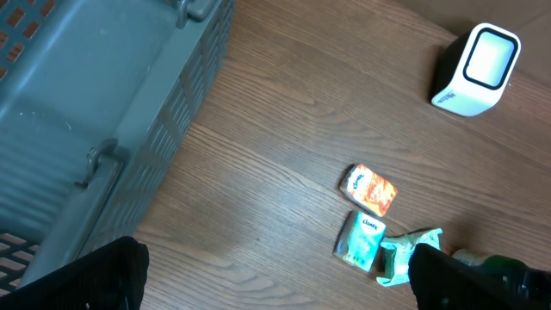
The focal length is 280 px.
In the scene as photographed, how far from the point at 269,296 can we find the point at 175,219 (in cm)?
17.6

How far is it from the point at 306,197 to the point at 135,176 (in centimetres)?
25.9

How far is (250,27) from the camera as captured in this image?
1.521 ft

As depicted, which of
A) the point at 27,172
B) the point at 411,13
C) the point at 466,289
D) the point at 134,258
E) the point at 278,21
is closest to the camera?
the point at 466,289

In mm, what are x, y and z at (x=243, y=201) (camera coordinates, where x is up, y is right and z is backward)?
(-69, -50, -418)

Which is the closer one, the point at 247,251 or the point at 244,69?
the point at 247,251

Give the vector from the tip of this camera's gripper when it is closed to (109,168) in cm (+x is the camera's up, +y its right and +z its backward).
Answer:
(2.6, -10.3, -7.7)

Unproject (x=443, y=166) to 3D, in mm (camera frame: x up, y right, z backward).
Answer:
(-18, 289, -481)

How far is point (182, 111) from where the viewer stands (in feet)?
0.998

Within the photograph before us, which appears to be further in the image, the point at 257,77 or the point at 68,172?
the point at 257,77

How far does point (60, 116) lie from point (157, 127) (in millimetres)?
239

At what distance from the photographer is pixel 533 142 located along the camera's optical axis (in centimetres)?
51.8

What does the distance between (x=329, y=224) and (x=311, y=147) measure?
4.84 inches

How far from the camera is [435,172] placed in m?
0.476

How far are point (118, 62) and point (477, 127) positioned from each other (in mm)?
606

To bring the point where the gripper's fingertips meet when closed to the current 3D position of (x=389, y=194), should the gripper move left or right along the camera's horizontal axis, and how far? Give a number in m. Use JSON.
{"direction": "right", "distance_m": 0.172}

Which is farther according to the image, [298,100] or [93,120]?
[298,100]

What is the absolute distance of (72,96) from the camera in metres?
0.379

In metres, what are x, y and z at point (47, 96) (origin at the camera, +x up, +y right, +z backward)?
(0.081, -0.310, -0.374)

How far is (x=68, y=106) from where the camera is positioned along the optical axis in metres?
0.377

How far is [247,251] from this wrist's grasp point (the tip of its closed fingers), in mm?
333

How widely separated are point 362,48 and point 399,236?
0.325m

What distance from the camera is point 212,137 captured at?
42.5 cm

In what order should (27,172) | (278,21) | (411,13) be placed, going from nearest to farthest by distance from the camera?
(27,172) → (278,21) → (411,13)

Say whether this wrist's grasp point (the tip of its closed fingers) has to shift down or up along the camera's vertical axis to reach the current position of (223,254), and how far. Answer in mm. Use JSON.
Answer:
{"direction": "down", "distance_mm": 108}

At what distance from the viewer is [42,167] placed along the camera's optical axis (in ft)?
1.184

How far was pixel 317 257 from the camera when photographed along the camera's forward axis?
422 mm
